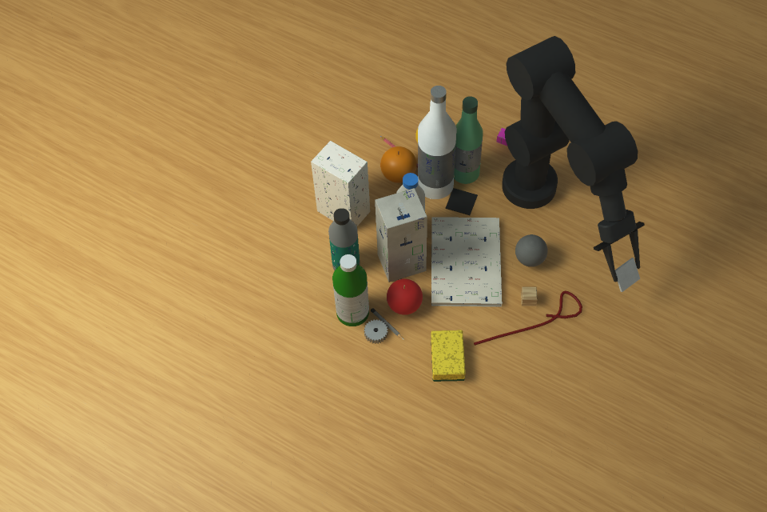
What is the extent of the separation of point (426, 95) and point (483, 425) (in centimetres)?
79.5

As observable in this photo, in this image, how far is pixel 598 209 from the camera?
233.4 cm

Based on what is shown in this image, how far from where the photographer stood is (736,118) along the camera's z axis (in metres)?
2.451

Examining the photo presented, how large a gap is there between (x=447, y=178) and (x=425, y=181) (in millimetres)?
47

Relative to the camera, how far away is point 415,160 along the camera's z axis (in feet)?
7.714

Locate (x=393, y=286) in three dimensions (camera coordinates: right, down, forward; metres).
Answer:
(0.019, 0.058, 2.180)

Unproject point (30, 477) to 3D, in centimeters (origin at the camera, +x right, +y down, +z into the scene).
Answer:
(-64.3, 40.3, 205.1)

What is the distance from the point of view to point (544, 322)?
7.185ft

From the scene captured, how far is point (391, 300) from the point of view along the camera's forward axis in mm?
2174

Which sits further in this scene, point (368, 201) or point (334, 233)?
point (368, 201)

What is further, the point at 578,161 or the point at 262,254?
the point at 262,254

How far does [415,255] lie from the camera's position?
2.198 meters

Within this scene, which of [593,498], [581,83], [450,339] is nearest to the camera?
[593,498]

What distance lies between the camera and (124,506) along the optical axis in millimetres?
2019

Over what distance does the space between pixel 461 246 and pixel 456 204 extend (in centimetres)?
11.0

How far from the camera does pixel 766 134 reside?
2.426 m

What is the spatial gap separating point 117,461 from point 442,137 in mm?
864
